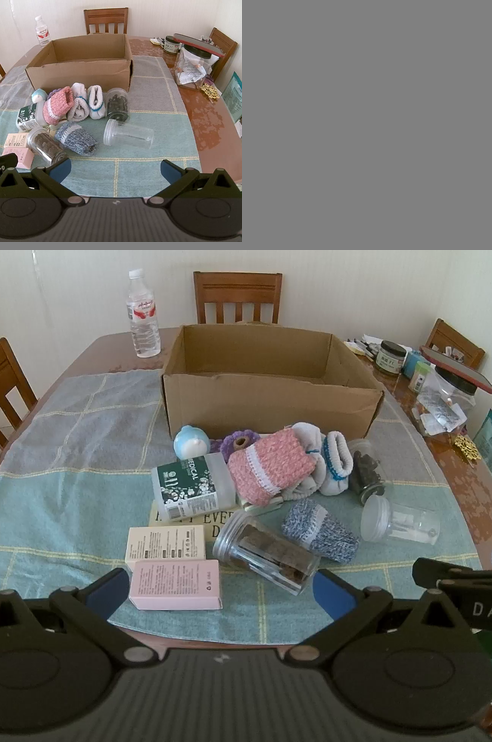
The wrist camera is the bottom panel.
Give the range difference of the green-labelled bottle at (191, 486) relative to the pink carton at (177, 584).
~55 mm.
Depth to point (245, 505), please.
~307 mm.
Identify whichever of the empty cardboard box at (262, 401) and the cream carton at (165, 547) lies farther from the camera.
The empty cardboard box.
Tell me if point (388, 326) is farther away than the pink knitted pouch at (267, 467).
Yep.
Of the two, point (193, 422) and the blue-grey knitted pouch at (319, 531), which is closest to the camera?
The blue-grey knitted pouch at (319, 531).
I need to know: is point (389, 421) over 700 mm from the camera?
Nope.
